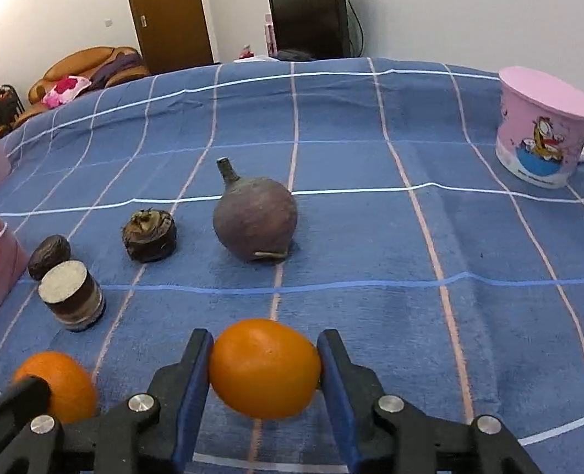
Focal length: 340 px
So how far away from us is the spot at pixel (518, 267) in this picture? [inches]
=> 6.9 inches
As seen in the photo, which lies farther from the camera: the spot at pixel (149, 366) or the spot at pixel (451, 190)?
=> the spot at pixel (451, 190)
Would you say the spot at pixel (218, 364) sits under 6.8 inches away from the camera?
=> yep
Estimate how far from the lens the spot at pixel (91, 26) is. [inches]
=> 115.8 inches
